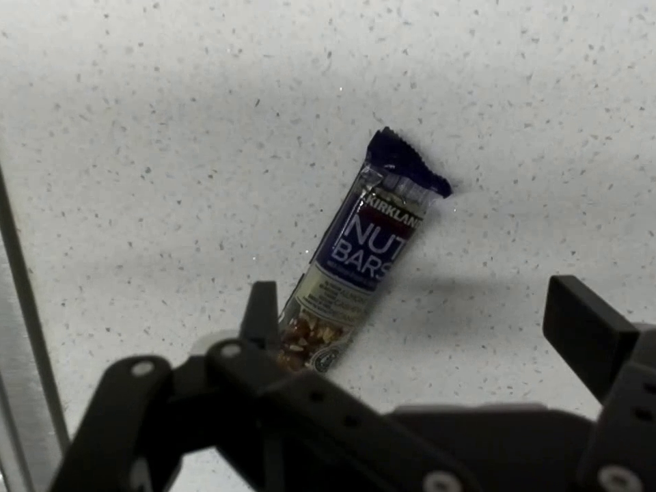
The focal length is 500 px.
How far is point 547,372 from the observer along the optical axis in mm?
287

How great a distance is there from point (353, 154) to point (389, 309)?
3.43 inches

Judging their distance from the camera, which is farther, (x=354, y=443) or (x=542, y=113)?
(x=542, y=113)

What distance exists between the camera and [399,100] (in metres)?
0.235

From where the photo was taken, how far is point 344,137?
241mm

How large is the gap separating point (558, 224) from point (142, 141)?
0.212m

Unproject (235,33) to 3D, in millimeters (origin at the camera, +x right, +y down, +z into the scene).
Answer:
(-42, -97, 224)

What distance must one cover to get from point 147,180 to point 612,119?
0.227 m

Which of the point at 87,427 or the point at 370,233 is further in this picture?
the point at 370,233

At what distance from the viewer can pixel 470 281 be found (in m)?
0.267

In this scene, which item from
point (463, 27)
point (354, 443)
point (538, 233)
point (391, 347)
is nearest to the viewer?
point (354, 443)

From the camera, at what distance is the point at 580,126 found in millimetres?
240

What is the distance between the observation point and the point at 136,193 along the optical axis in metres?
0.249

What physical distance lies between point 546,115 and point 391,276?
108 millimetres

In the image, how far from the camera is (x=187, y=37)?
0.225 m

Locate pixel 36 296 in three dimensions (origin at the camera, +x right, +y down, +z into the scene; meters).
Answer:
(-0.159, 0.028, 0.269)

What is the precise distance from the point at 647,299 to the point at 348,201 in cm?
17.1

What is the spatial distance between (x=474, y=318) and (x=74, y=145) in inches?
8.88

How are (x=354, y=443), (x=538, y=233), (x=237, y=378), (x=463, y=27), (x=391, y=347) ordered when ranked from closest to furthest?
1. (x=354, y=443)
2. (x=237, y=378)
3. (x=463, y=27)
4. (x=538, y=233)
5. (x=391, y=347)

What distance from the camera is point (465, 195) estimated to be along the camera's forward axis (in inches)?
9.89

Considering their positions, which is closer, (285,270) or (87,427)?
(87,427)

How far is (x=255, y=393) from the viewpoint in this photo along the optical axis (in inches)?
3.77

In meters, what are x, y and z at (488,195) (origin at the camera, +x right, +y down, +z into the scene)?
(0.080, -0.026, 0.251)
